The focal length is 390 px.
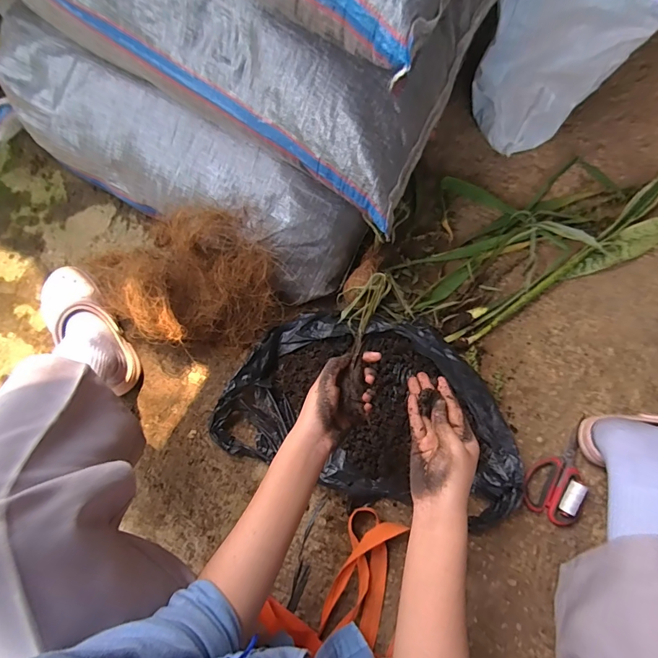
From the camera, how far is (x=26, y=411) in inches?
15.09

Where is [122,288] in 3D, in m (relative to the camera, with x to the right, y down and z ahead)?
(-0.320, -0.059, 0.619)

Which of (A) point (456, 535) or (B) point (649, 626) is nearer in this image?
(A) point (456, 535)

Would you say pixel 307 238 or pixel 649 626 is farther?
pixel 307 238

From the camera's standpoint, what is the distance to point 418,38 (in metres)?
0.413

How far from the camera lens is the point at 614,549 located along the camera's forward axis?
0.493m

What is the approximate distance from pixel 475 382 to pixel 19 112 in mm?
973

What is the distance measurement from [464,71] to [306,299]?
2.106 ft

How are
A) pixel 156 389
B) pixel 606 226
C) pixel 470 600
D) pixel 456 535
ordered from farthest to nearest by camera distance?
pixel 606 226 → pixel 156 389 → pixel 470 600 → pixel 456 535

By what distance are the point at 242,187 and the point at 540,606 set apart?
2.711 feet

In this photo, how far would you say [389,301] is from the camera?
2.478 feet

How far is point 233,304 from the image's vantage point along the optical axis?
680mm

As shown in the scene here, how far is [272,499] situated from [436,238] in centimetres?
60.3

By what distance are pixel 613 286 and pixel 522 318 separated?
0.653 feet

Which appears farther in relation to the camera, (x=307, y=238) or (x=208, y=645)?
(x=307, y=238)

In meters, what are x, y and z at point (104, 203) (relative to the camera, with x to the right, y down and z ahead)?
(-0.478, -0.262, 0.869)

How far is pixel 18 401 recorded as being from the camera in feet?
1.288

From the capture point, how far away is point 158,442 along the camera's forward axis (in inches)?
26.27

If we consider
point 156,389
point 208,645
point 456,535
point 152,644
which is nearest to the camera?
point 152,644

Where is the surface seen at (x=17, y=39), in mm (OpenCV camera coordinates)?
(-563, -516, 763)

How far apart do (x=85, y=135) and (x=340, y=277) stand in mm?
521

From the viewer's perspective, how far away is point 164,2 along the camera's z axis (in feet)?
1.825

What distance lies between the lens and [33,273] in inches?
31.64
